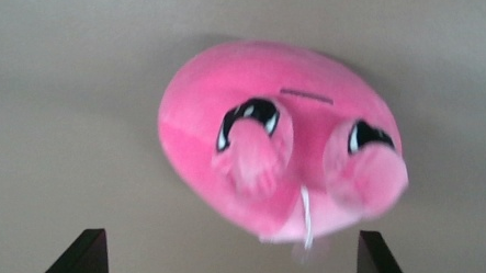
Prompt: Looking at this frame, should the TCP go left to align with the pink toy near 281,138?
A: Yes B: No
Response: B: No

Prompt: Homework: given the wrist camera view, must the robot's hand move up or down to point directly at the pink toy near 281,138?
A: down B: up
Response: B: up

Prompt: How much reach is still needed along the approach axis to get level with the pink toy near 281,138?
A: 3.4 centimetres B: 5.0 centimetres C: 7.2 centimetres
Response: C: 7.2 centimetres

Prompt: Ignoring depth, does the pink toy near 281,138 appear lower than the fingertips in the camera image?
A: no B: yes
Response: A: no

